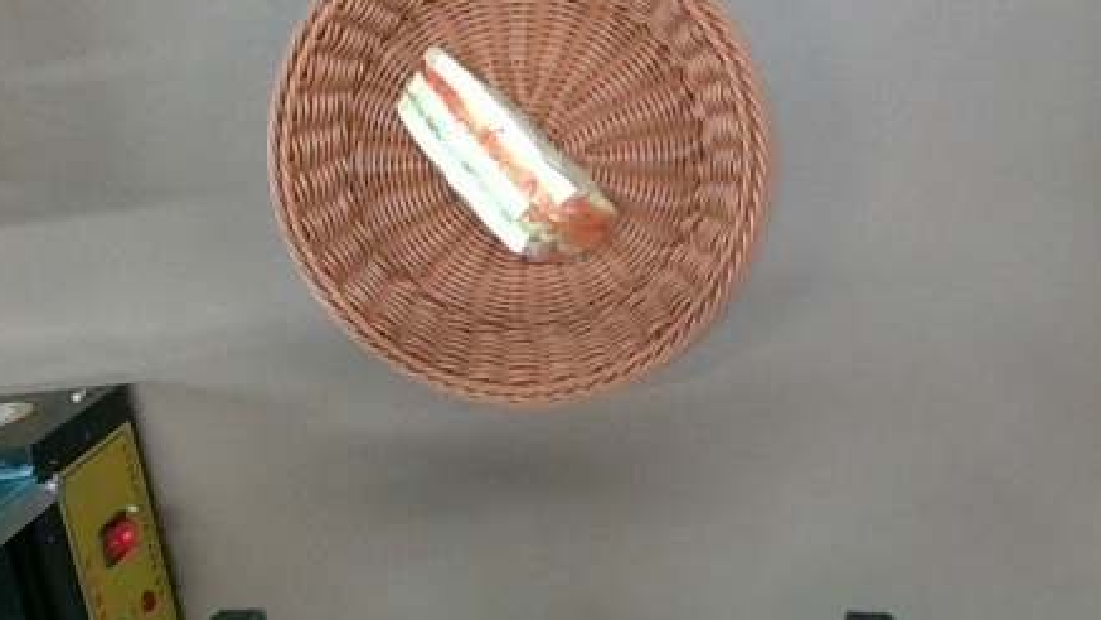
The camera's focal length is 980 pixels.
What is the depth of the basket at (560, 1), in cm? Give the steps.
Real size ≈ 28.8 cm
Edge pixels: (270, 151), (767, 151)
Size in pixels = 767 − 270 = 497 px
Distance = focal length × real size / size in pixels = 980 × 28.8 / 497 = 56.8 cm
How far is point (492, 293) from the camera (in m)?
0.63
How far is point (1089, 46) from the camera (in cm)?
61.8
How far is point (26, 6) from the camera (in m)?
0.59
